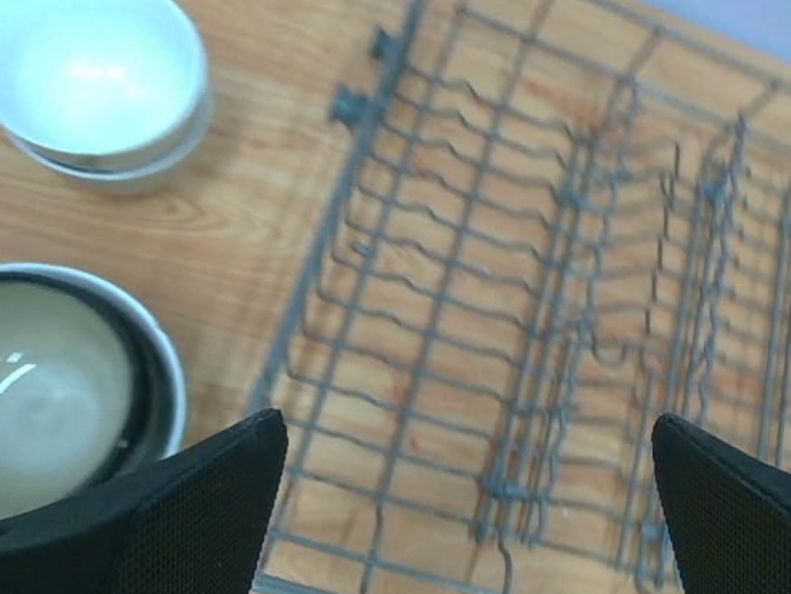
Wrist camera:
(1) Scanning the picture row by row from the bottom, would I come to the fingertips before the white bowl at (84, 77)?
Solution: Yep
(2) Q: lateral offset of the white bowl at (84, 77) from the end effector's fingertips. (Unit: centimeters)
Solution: Left: 24.3 cm
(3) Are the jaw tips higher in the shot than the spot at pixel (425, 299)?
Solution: Nope
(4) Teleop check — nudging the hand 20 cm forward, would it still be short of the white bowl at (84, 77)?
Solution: Yep
